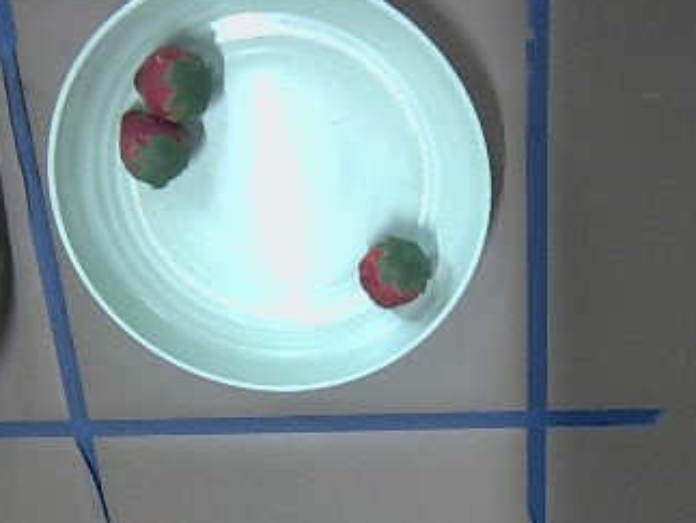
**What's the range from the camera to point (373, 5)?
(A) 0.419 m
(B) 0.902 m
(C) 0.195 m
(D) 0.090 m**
(A)

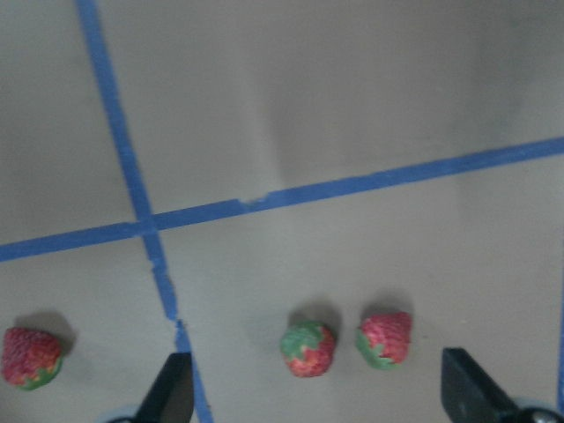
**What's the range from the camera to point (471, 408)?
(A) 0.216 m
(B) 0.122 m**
(B)

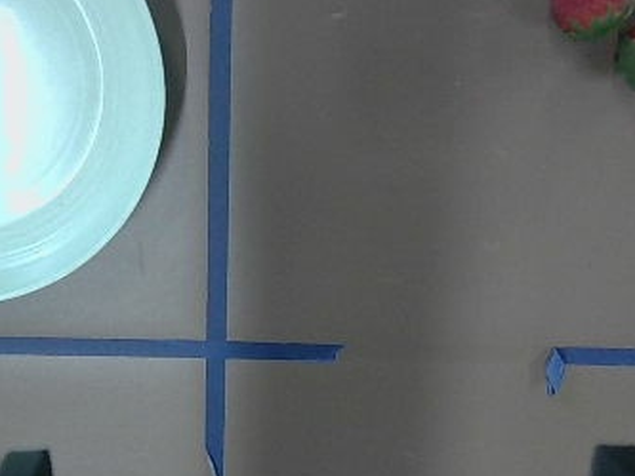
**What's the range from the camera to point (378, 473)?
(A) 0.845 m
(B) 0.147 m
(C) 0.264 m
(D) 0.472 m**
(D)

